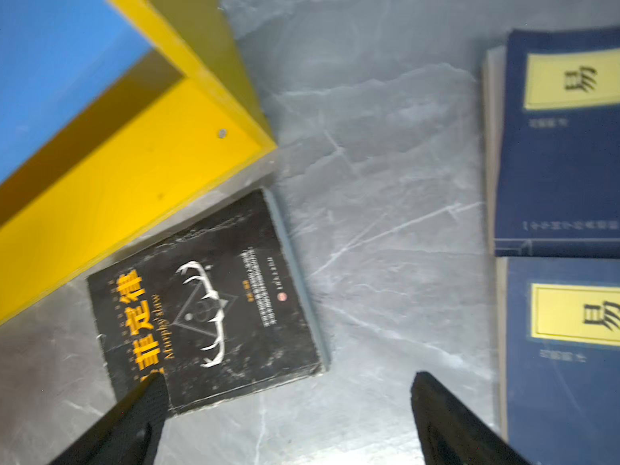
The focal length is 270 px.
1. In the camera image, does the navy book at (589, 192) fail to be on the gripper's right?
No.
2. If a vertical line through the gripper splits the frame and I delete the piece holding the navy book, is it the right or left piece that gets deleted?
Right.
